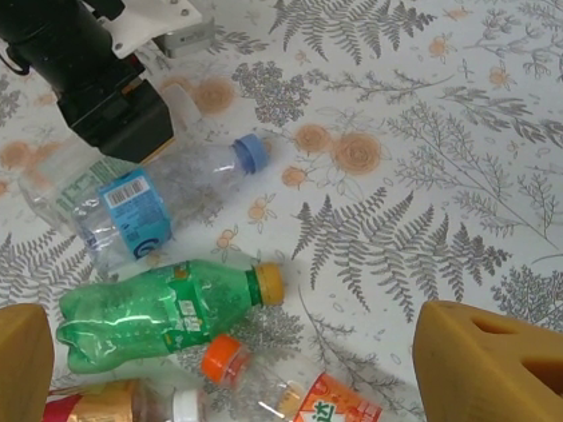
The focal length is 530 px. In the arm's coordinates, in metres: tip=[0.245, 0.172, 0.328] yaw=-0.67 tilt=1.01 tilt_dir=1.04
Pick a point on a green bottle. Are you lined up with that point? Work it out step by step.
Green bottle: pixel (170, 309)
Where the gripper would land if lowered vertically: (325, 412)
Gap right in the image ≈ -0.099 m
Gap up in the image ≈ 0.064 m
Image right, in the arm's axes = (cos(yaw), sin(yaw)) = (cos(-0.67), sin(-0.67)) = (0.784, -0.621)
Image up, in the arm's axes = (-sin(yaw), cos(yaw)) = (0.621, 0.784)
Move = gap right * image right + gap up * image up = -0.099 * (0.784, -0.621) + 0.064 * (0.621, 0.784) = (-0.038, 0.112) m
Target = tip + move = (0.245, 0.172) + (-0.038, 0.112) = (0.207, 0.284) m
Distance to move = sqrt((-0.038)^2 + 0.112^2) = 0.118 m
Lined up (within 0.02 m)? 0.118 >= 0.02, so no
